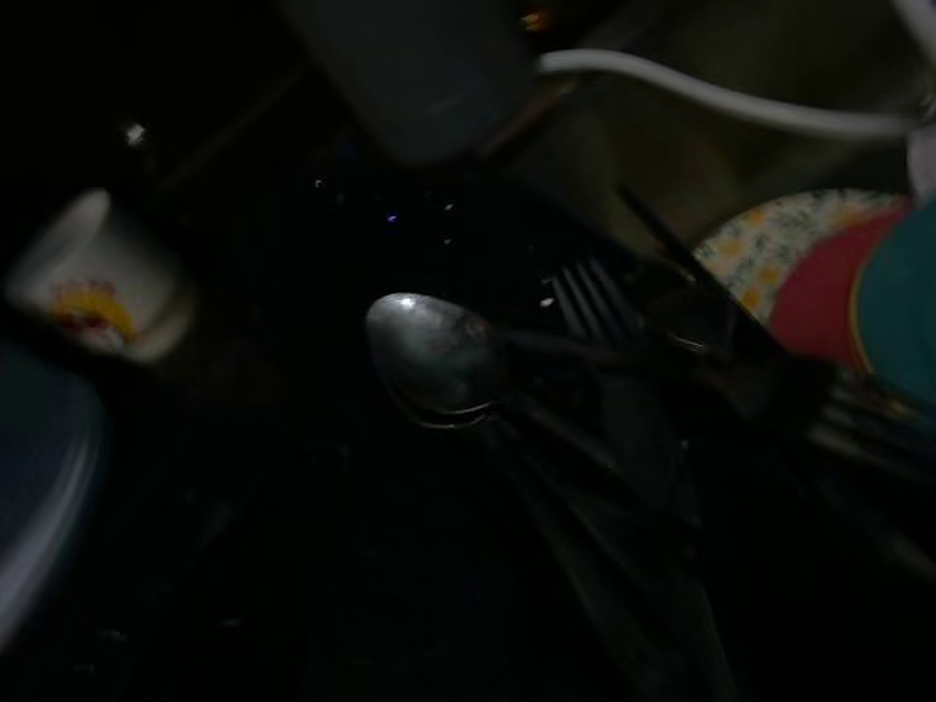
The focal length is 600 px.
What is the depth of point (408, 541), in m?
0.222
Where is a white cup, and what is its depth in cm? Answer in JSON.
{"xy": [95, 277], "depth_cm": 34.1}
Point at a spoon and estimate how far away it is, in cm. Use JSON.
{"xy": [440, 364], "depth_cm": 25.1}
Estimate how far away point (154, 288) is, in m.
0.361
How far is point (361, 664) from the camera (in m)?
0.204
